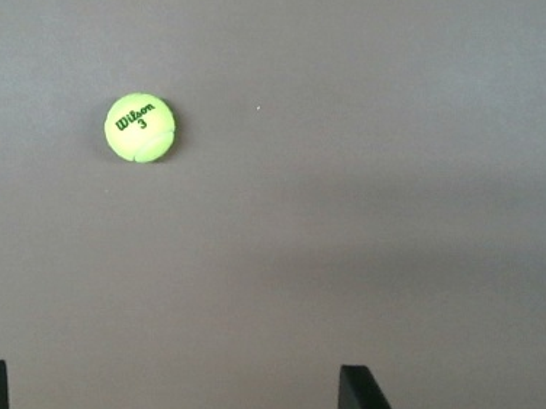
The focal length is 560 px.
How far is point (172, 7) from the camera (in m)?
0.581
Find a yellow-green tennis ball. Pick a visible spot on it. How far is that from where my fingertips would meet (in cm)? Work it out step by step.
Where the fingertips would meet: pixel (174, 397), depth ≈ 16.4 cm
Yellow-green tennis ball: pixel (140, 128), depth ≈ 53.3 cm
Ahead = object depth - fingertip depth = 53.3 - 16.4 = 36.9 cm
Right of the fingertips ≈ -5.5 cm
Down from the fingertips ≈ -11.6 cm
Total distance = √(ahead² + right² + down²) = √(36.9² + (-5.5)² + (-11.6)²) = 39.1 cm
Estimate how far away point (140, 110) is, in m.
0.535
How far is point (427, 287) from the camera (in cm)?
60.7
